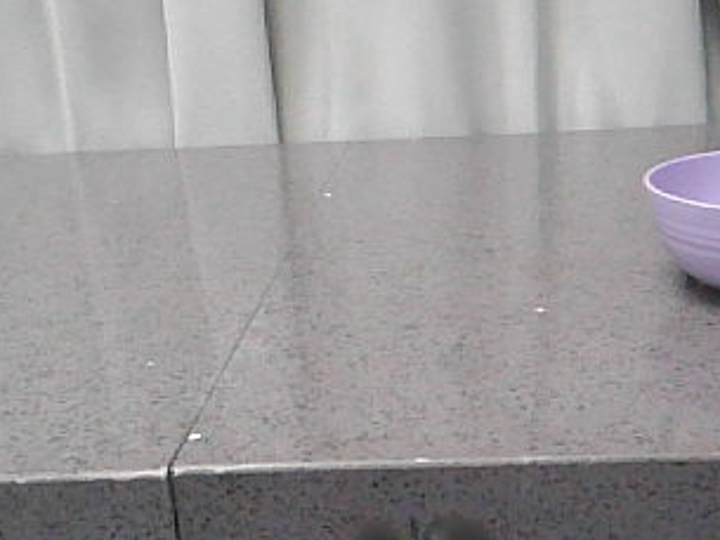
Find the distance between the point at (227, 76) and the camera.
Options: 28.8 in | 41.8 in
41.8 in
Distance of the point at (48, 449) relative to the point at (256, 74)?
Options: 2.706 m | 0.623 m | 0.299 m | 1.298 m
0.623 m
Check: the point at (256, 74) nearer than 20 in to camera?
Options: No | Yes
No
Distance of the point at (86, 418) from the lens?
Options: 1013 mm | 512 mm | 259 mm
512 mm
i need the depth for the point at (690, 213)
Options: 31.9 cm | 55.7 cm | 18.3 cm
55.7 cm
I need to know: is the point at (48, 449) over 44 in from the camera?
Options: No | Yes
No
